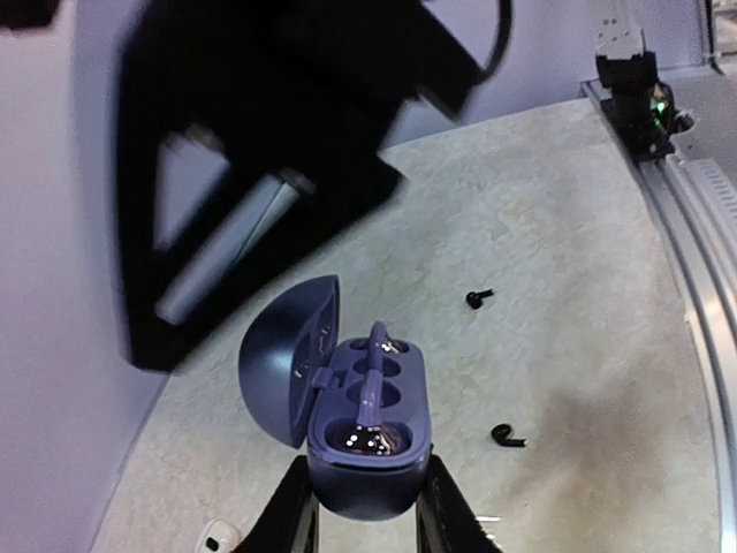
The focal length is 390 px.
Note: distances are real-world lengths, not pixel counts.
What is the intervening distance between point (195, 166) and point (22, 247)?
0.396 metres

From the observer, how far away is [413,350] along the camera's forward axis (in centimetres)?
11.3

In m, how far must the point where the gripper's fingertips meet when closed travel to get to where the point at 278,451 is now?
0.343

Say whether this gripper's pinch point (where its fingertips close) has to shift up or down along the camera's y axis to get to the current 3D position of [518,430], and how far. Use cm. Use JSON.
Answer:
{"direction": "down", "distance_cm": 8.0}

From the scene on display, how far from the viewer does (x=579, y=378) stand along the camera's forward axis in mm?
295

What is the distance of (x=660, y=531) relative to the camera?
0.178m

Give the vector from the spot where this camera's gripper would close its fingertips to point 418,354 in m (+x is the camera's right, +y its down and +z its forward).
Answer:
(0.015, -0.029, 0.019)

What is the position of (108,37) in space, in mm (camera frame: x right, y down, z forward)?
(-499, -455, 557)

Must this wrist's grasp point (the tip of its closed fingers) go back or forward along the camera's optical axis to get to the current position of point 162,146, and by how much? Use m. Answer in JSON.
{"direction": "back", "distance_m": 0.032}

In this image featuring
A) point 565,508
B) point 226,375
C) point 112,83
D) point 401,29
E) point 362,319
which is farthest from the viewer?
point 112,83

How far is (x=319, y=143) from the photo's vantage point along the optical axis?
0.073m

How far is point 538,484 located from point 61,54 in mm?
888

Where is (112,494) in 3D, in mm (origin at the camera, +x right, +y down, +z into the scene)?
(-390, 344, 450)

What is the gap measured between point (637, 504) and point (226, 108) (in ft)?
1.072

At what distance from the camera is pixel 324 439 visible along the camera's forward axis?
0.245ft

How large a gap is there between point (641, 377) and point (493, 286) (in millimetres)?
190

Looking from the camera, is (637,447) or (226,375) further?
(226,375)

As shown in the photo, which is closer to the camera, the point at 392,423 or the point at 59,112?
the point at 392,423

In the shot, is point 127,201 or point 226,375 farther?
point 226,375

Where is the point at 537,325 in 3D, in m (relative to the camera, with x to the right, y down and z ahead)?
(0.167, 0.053, 0.355)

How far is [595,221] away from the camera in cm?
40.2

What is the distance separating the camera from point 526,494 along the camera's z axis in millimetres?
251

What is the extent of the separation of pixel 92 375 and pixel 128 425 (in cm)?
10.4

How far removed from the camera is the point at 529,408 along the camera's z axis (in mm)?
301

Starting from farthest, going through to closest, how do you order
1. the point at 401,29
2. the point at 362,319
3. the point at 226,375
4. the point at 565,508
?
the point at 226,375
the point at 362,319
the point at 565,508
the point at 401,29

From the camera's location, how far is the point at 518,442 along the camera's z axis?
0.281m

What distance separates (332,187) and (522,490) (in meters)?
0.286
